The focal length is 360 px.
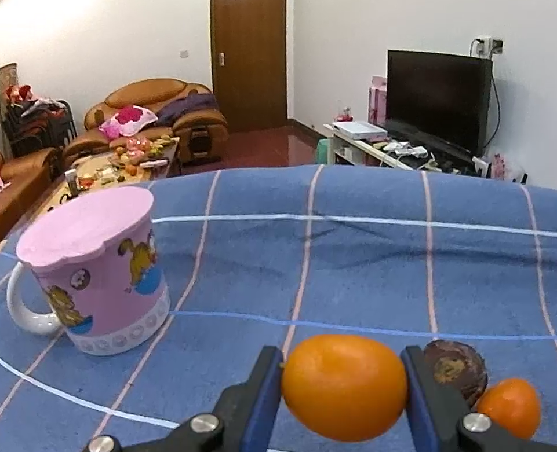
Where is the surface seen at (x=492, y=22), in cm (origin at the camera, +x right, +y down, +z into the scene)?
(92.0, -99.2, 122.6)

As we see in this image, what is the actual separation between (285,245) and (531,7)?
155.4cm

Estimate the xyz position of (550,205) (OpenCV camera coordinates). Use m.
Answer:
(0.224, -0.024, 0.233)

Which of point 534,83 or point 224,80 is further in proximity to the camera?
point 224,80

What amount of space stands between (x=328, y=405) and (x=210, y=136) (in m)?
3.208

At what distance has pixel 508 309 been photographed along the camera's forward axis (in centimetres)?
20.5

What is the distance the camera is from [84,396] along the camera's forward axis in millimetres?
176

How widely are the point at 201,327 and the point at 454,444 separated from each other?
0.622ft

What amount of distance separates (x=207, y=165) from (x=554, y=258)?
315.5 cm

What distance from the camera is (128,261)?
19.8cm

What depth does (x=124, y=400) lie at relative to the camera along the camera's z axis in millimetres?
173

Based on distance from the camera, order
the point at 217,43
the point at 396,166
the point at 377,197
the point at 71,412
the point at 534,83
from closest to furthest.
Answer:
the point at 71,412, the point at 377,197, the point at 534,83, the point at 396,166, the point at 217,43

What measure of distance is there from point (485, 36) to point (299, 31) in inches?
111.45

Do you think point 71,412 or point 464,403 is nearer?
point 464,403

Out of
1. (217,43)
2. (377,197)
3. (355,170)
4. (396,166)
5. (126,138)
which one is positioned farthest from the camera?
(217,43)

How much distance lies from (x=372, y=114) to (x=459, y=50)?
81.9 cm

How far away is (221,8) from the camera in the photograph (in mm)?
3560

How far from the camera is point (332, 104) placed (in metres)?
3.138

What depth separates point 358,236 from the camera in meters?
0.259

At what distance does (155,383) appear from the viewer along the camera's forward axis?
185 mm

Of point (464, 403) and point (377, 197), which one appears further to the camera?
point (377, 197)

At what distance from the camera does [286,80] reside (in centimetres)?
417.1

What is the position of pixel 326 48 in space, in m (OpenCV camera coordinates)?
(0.384, -1.698, 3.066)
